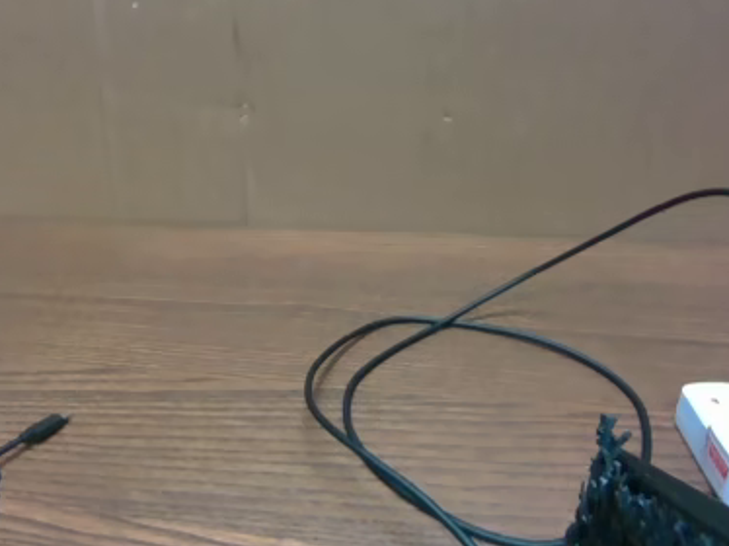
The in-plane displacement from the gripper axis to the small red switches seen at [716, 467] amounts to 20.2 cm right and 14.4 cm down.
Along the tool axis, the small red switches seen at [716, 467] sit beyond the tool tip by 15.3 cm.
